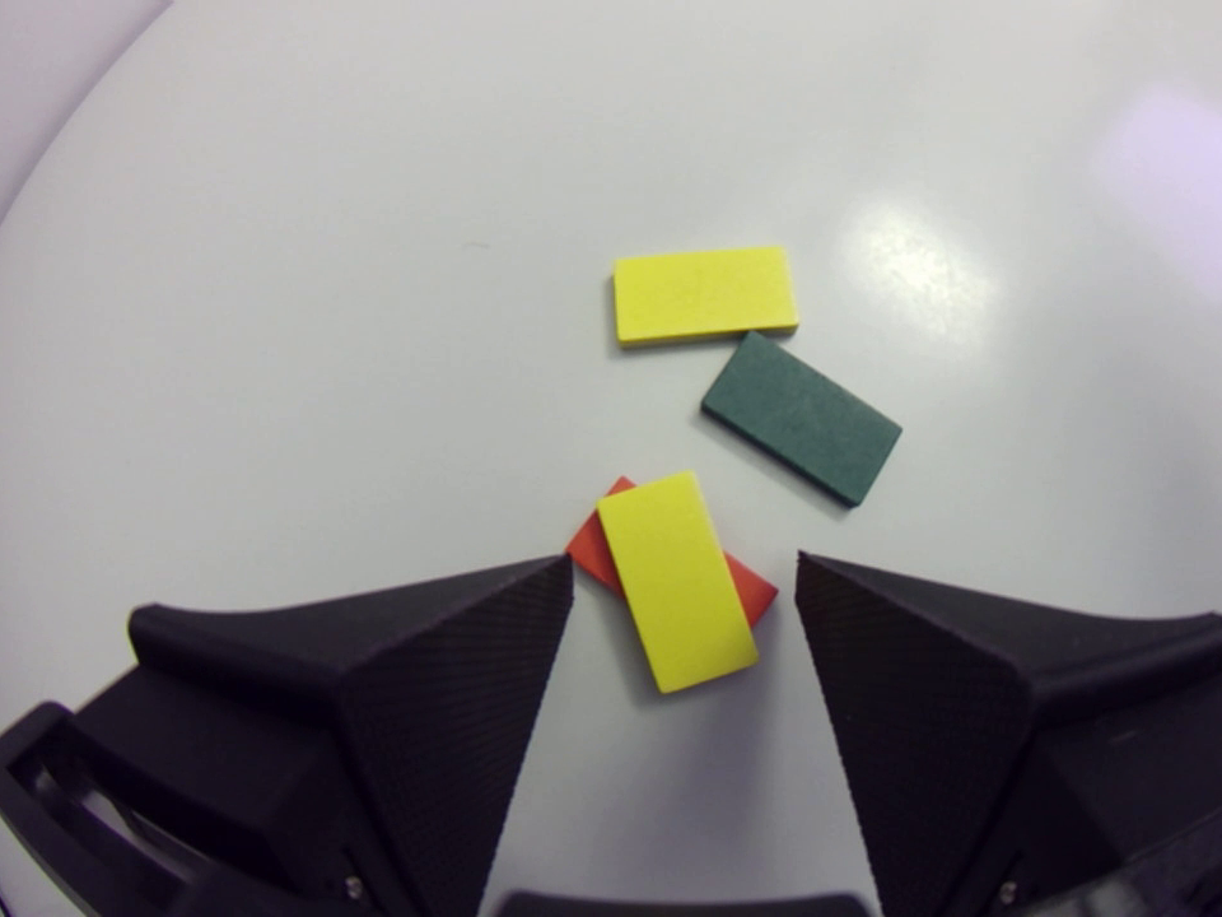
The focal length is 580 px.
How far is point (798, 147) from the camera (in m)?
0.148
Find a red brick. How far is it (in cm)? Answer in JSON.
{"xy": [592, 550], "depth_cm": 11.9}
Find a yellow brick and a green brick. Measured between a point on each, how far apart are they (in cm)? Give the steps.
Yellow brick: at (679, 600), depth ≈ 11.1 cm
Green brick: at (802, 418), depth ≈ 12.5 cm
Gap in the image plane ≈ 4.5 cm
Depth gap = 12.5 − 11.1 = 1.4 cm
Distance = √(gap in the image plane² + depth gap²) = √(4.5² + 1.4²) = 4.7 cm
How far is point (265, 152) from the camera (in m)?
0.155
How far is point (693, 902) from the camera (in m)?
0.103
